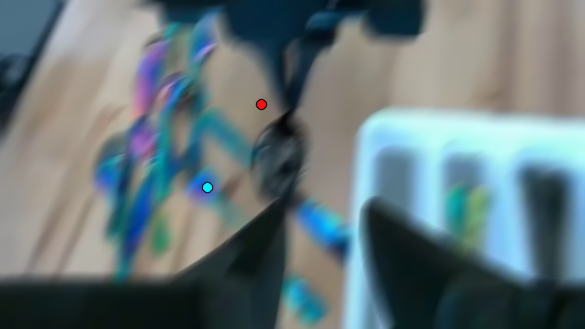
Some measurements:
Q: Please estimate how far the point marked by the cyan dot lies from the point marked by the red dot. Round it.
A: 4 inches.
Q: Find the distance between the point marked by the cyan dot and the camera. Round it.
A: 12 inches.
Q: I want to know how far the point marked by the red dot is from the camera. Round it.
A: 13 inches.
